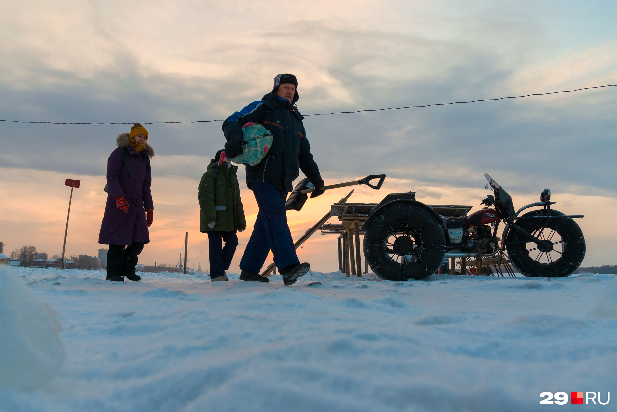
Who's farther from the camera here, the snow shovel located at (308, 188) or the teal patterned bundle? Answer: the snow shovel
Who's farther from the camera here, the child in green jacket located at (221, 213) or the man in dark jacket located at (274, 177)? Answer: the child in green jacket
how far away is the woman in purple coat from the camera in this shot Answer: 12.6 feet
Which has more distance from the camera: the spot at (262, 125) or the spot at (426, 239)? Answer: the spot at (426, 239)
